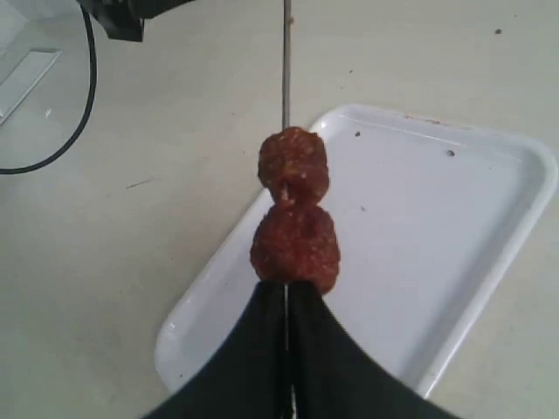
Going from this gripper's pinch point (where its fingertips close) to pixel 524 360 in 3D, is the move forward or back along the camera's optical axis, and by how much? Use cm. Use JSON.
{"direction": "forward", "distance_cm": 8.4}

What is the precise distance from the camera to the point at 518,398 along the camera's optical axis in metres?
0.198

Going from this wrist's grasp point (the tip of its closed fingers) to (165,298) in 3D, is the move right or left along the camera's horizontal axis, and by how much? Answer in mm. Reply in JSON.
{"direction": "left", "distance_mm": 98}

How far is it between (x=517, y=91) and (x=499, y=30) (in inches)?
2.65

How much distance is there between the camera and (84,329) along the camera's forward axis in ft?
1.345

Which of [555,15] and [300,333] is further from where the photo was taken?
[555,15]

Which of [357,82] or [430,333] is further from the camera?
[357,82]

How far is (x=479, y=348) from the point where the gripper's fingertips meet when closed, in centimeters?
14.6

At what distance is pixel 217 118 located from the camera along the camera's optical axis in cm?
48.8

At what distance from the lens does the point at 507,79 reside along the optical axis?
297 mm

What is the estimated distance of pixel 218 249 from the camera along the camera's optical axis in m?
0.353

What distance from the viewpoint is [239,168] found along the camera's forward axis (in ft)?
1.356

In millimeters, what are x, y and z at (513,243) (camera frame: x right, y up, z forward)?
(124, -27, 228)

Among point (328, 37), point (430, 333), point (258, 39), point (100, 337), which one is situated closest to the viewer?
point (430, 333)

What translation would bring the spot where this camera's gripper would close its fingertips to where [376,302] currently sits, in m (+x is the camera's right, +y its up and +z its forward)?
(0.058, -0.032, 0.139)

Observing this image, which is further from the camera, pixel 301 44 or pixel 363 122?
pixel 301 44

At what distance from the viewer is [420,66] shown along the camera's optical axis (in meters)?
0.352

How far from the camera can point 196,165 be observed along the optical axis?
0.459 m

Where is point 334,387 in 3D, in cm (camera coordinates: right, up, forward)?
(0.9, -3.1, 6.8)

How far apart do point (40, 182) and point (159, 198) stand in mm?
331

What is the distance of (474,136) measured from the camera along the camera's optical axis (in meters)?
0.280

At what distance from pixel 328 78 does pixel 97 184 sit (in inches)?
13.29

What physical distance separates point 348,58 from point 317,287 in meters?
0.340

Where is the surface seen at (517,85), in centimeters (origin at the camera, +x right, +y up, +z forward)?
(16.0, 7.1, 29.0)

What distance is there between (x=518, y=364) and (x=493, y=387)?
0.053 ft

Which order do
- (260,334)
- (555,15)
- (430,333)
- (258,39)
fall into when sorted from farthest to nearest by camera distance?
1. (258,39)
2. (555,15)
3. (430,333)
4. (260,334)

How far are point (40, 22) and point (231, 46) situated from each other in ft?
3.238
